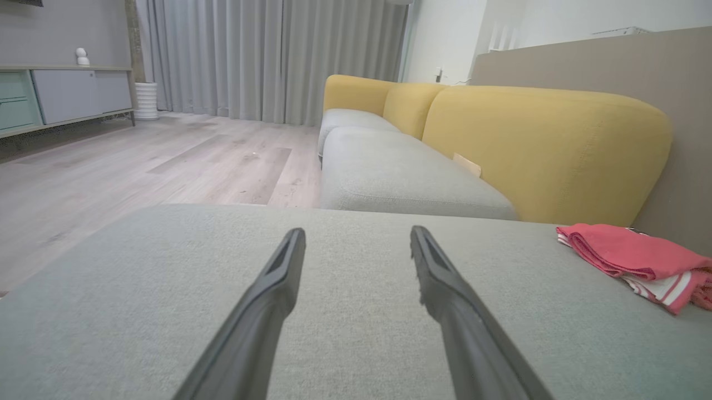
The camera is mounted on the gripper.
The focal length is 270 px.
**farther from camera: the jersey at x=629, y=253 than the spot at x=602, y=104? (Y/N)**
N

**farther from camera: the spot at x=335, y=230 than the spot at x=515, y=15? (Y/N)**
N

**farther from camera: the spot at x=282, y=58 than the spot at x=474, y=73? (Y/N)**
Y

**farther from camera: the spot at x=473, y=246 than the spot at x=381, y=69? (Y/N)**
N

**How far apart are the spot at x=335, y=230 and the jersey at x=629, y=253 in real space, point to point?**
It's about 45.8 cm.

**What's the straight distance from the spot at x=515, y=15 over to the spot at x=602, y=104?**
approx 144.0 cm

